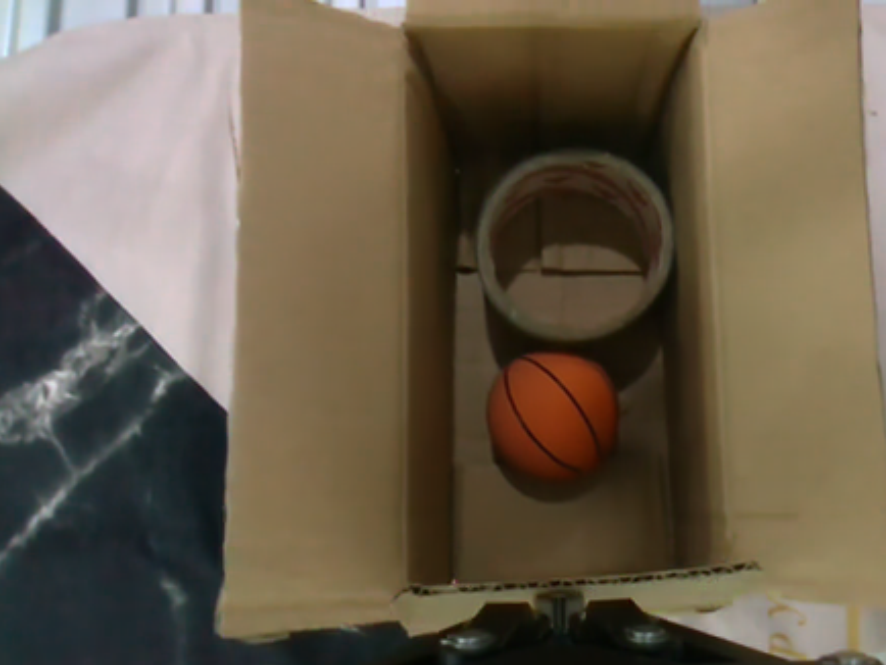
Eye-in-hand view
Looking at the small orange ball at (554, 400), how wide is it? Use a full sentence. Answer: From the image, the width of the small orange ball at (554, 400) is estimated at 2.2 inches.
